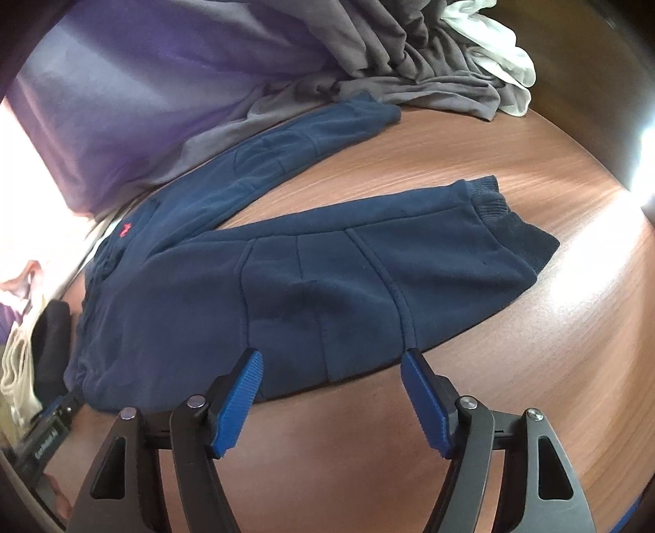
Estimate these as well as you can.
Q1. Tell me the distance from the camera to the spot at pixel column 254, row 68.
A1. 9.9 inches

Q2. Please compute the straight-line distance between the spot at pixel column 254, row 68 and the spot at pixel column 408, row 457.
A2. 17.3 inches

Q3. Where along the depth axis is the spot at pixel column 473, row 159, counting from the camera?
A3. 7.3 inches

